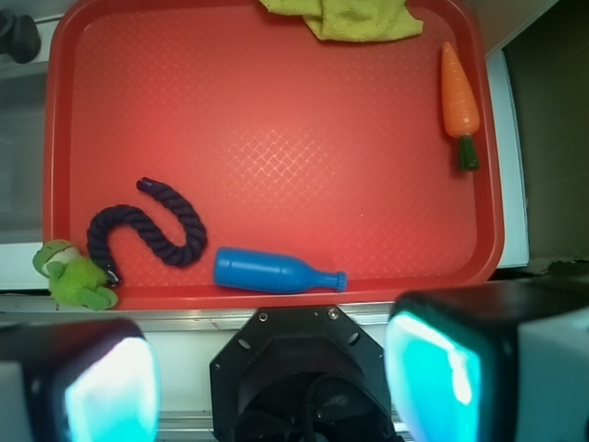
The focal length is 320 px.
Say the depth of the blue bottle located at (276, 272). Reply in plain English.
The z-distance from the camera to the blue bottle located at (276, 272) is 0.242 m.
what depth is the green plush toy located at (73, 276) at
Reply in plain English.
The range from the camera to the green plush toy located at (73, 276) is 0.217 m.
Calculate the distance from the blue bottle located at (276, 272) to the red tray located at (272, 116). Reply in plain English.
The actual distance between the blue bottle located at (276, 272) and the red tray located at (272, 116) is close to 0.133 m.
